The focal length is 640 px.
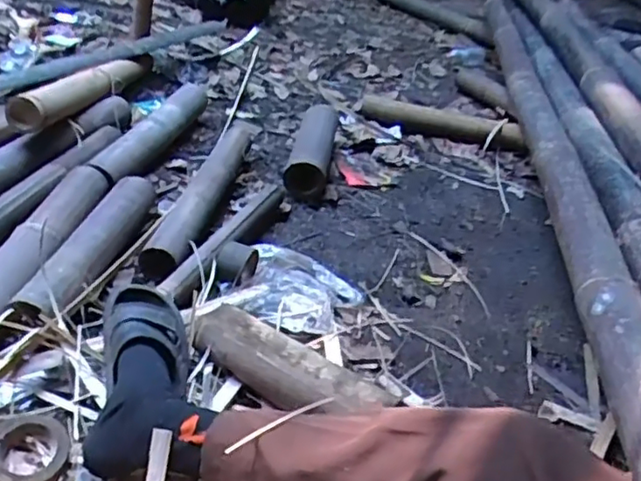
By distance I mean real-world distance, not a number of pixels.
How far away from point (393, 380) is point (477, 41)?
6.583ft

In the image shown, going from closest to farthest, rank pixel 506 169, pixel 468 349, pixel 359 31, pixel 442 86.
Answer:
pixel 468 349 → pixel 506 169 → pixel 442 86 → pixel 359 31

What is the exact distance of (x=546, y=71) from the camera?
73.23 inches

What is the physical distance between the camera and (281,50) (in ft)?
7.162

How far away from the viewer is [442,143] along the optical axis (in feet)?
5.545

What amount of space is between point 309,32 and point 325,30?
0.101 metres

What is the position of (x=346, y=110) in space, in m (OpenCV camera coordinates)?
(0.070, -0.351, 1.742)

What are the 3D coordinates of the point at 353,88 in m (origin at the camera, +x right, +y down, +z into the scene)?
(0.100, -0.461, 1.960)

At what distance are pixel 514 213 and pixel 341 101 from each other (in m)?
0.650

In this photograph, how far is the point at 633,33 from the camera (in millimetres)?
2322

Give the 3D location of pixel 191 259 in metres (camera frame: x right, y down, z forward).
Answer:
(-0.204, 0.030, 1.008)

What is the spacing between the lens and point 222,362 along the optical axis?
859 millimetres

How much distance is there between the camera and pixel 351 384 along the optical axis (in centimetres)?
79.9

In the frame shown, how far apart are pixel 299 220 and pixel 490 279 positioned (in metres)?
0.374

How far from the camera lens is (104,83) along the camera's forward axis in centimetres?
145.7

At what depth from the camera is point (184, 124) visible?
147.4 centimetres

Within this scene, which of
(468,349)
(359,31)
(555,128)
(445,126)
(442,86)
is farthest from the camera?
(359,31)

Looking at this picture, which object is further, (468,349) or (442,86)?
(442,86)

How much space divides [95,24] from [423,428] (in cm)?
174.2

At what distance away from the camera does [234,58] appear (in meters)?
2.011

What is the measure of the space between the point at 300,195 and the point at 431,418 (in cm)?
78.9

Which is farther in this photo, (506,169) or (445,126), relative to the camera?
(445,126)

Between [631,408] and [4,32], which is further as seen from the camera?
[4,32]
